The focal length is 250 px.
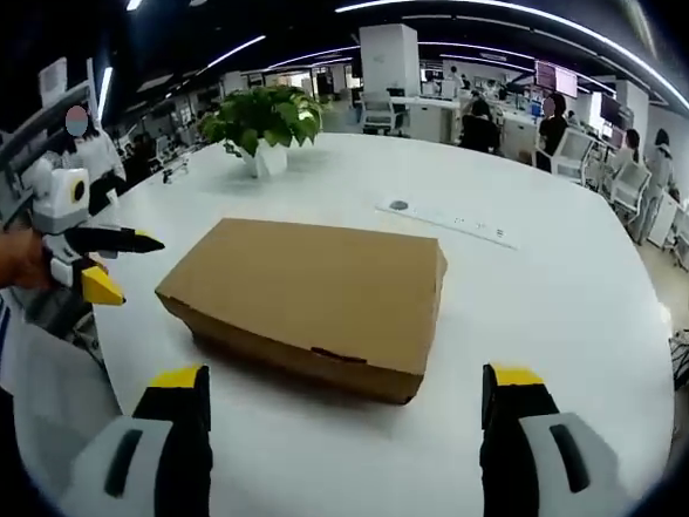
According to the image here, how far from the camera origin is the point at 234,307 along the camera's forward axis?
0.668 ft

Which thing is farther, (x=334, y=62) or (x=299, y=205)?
(x=334, y=62)

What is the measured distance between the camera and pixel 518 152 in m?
2.07

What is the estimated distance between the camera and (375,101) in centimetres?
286.6

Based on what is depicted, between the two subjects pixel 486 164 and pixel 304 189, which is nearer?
pixel 304 189

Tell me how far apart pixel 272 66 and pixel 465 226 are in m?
7.26

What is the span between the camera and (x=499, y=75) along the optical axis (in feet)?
12.41

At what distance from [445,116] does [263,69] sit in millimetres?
5495

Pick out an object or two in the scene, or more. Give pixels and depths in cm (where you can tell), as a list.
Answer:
- box [313,300]: 20.3 cm
- plant [260,124]: 57.6 cm
- white chair [49,394]
- white power strip [450,222]: 43.5 cm

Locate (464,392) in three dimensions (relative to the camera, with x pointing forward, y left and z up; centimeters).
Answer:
(20.4, -12.3, -13.6)

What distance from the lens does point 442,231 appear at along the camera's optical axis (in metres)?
0.41

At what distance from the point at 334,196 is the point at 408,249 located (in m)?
0.35

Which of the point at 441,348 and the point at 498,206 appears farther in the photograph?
the point at 498,206

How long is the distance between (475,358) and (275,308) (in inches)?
8.53

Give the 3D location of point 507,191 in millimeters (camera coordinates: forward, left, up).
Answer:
(530, -429, 177)

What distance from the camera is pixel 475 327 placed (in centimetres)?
26.2

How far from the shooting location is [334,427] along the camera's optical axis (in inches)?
7.70

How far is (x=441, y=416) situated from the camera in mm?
190
